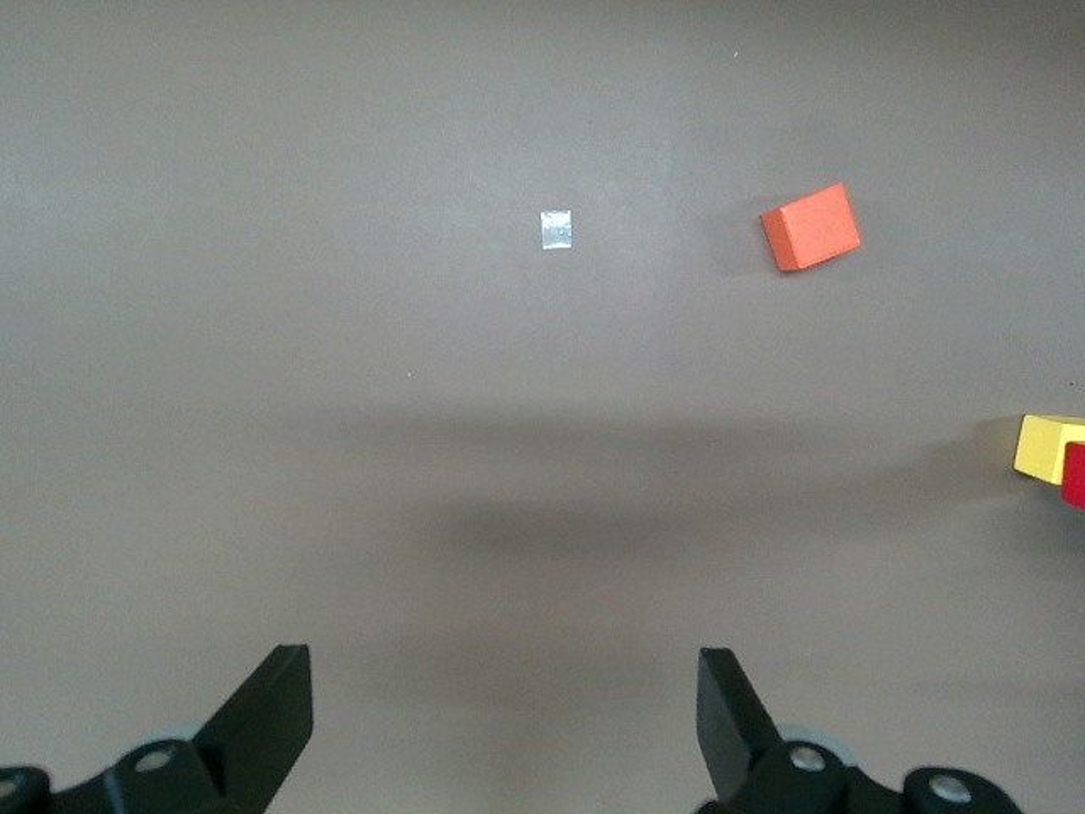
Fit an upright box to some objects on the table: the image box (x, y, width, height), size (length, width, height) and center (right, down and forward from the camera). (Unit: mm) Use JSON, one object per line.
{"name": "orange block", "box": [761, 183, 100, 88], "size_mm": [62, 50, 34], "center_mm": [206, -137, 508]}

